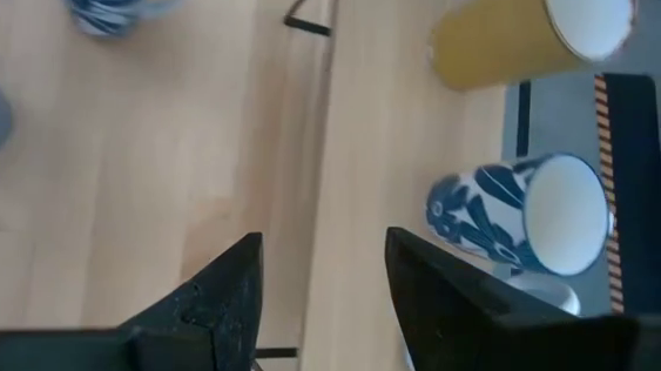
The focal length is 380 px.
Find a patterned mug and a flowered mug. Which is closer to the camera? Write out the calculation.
Patterned mug: pixel (109, 5), depth ≈ 33.0 cm
Flowered mug: pixel (518, 211), depth ≈ 25.2 cm
Comparison: 25.2 < 33.0
Closer: flowered mug
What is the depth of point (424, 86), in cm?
35.2
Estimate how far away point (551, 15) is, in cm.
25.0
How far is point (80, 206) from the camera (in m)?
0.387
